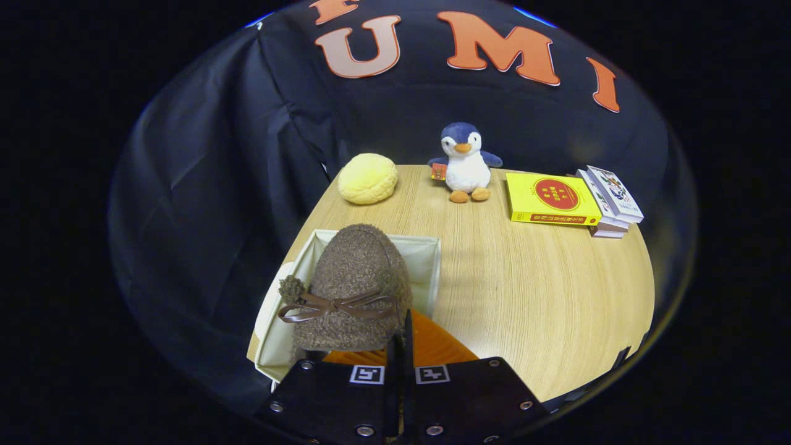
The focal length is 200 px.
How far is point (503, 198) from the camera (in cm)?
51.2
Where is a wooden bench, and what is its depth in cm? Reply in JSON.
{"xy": [525, 290], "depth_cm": 33.7}
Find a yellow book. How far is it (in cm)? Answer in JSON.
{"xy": [550, 198], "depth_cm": 41.6}
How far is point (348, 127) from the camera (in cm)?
73.5
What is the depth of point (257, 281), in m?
0.69
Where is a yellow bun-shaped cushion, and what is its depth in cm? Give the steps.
Pixel: (368, 178)
Edges: (337, 179), (398, 179)
Size in pixels = 398 - 337 = 61 px
True size ≈ 16.4 cm
Depth = focal length * true size / size in pixels = 200 * 16.4 / 61 = 53.8 cm
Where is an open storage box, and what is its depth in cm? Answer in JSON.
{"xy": [426, 260], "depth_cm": 27.2}
